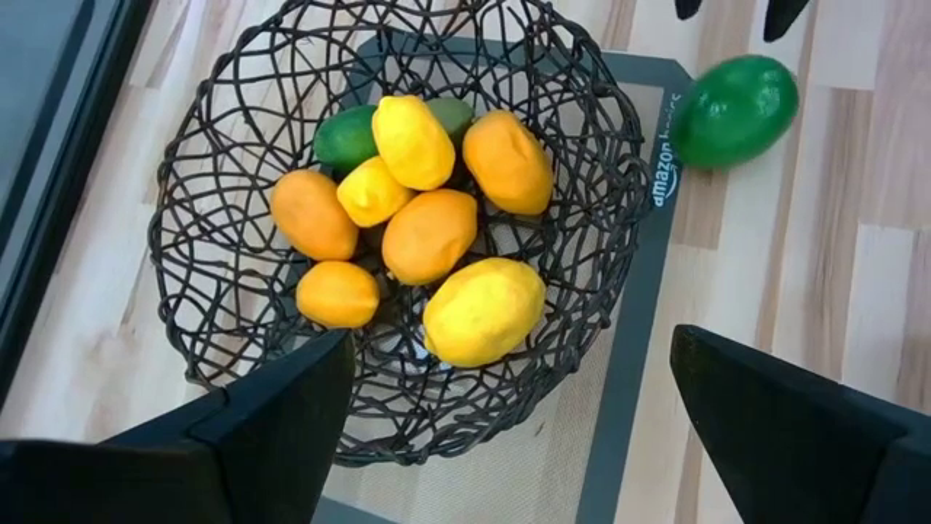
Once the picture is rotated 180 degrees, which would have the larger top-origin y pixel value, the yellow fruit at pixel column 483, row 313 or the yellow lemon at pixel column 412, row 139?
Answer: The yellow lemon
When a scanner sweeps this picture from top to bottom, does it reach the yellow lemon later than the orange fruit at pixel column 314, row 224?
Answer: No
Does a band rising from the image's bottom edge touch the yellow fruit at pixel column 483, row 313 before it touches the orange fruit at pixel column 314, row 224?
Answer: Yes
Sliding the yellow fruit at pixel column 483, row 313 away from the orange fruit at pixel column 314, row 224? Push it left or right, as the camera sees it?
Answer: Right
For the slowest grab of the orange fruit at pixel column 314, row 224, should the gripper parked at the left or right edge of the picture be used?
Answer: Right
